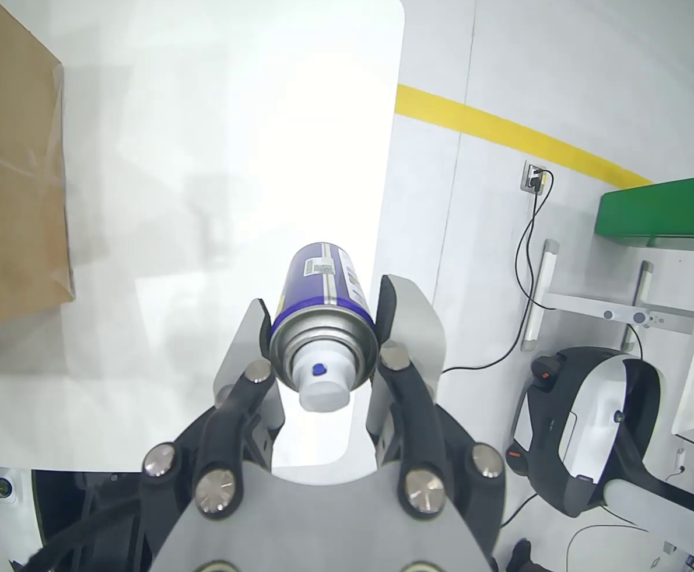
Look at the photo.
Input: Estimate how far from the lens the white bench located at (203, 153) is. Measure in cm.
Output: 29
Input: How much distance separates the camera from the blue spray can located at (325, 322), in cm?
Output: 10
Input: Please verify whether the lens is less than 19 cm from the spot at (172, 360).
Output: no
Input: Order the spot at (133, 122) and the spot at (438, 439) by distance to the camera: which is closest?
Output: spot at (438, 439)
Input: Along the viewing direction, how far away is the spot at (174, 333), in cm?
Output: 31
